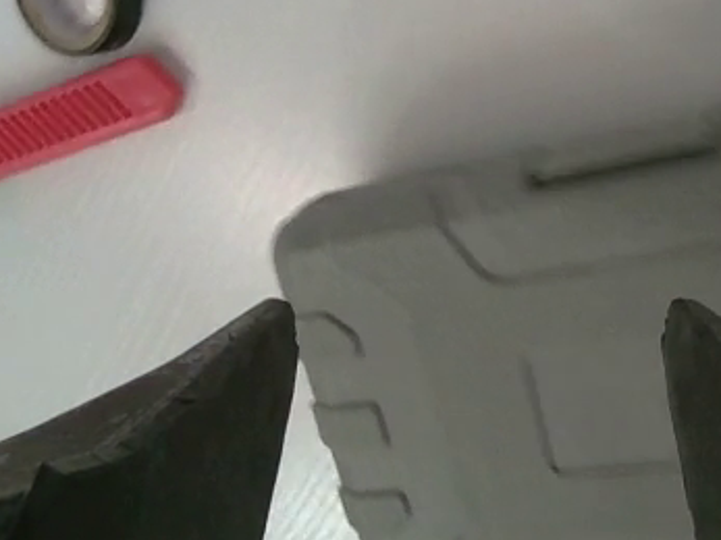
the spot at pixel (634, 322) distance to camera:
175 mm
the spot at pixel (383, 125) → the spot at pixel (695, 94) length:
91 mm
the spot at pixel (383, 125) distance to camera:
243 mm
